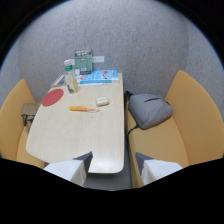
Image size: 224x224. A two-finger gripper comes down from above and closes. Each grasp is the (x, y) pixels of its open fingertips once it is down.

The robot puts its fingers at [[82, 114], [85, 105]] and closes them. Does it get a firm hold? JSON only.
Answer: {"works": true}

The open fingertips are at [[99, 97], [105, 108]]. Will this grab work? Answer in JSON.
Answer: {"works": true}

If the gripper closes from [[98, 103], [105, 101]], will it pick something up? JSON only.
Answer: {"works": false, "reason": "too_narrow"}

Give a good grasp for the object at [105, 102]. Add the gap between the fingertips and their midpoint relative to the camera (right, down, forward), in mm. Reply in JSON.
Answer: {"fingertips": [[93, 104], [109, 100]], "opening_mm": 78, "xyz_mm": [-48, -48, 408]}

